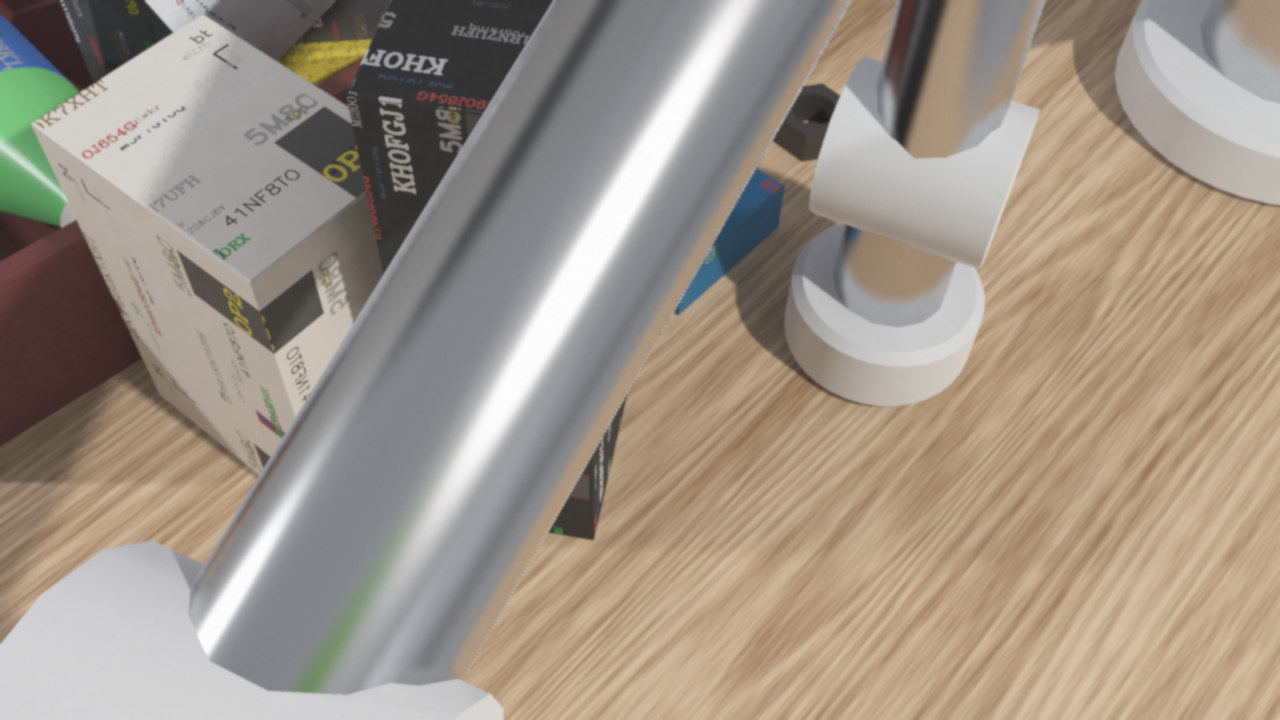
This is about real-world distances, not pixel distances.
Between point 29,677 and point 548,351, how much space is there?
3.47 inches

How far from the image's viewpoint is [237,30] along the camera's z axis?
21.50 inches

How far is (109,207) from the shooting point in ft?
1.352

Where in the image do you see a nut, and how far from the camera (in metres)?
(805, 133), 0.602 metres

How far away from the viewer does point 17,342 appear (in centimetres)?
48.7

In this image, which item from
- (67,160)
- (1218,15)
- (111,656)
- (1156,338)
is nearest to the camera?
(111,656)

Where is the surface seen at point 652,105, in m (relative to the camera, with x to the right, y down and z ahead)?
(0.002, -0.040, 0.208)

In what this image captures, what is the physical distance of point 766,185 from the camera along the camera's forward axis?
566 millimetres

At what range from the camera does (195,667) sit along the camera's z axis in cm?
19.0

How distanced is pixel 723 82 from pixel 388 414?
75 millimetres

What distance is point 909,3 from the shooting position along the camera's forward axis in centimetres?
41.6

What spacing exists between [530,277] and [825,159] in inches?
10.69

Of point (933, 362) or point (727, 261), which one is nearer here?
point (933, 362)

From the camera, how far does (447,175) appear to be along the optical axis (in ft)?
0.722

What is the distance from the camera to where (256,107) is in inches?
16.32

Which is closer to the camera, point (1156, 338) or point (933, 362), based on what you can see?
point (933, 362)

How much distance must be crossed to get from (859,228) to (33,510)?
12.88 inches

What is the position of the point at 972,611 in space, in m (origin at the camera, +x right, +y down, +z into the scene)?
(0.122, 0.092, 0.481)
